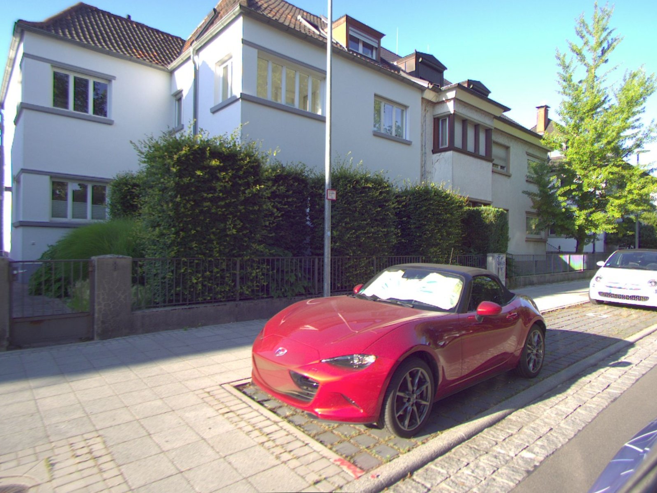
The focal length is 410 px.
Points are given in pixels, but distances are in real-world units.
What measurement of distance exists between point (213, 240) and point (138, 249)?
1.97 m

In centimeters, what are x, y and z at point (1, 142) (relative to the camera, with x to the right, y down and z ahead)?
(-1401, -427, 1679)

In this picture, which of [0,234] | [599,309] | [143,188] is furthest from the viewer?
[0,234]

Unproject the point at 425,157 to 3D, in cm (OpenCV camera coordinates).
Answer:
(367, -328, 1572)

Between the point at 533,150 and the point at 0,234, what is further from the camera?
the point at 533,150

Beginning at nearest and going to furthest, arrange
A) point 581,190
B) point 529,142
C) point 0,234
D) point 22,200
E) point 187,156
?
1. point 187,156
2. point 22,200
3. point 0,234
4. point 581,190
5. point 529,142

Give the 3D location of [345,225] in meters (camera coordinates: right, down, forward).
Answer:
(0.36, -0.45, 8.96)

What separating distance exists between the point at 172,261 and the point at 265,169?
10.4ft

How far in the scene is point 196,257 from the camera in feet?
21.6

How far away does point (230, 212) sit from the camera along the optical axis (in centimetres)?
692

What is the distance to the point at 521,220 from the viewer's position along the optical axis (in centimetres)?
2150

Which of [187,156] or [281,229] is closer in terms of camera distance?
[187,156]

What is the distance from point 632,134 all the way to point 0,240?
1151 inches

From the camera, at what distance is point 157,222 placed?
672cm

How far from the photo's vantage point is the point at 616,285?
10551mm

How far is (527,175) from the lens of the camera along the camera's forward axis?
71.7ft

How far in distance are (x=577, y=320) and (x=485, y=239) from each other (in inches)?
214

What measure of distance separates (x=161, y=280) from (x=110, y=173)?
298 inches

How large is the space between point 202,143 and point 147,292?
259 centimetres

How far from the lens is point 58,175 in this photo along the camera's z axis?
11.4 meters

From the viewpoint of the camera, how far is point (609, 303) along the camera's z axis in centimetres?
1073

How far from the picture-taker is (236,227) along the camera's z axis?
702cm

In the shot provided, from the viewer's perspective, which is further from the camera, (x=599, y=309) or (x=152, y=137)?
(x=599, y=309)
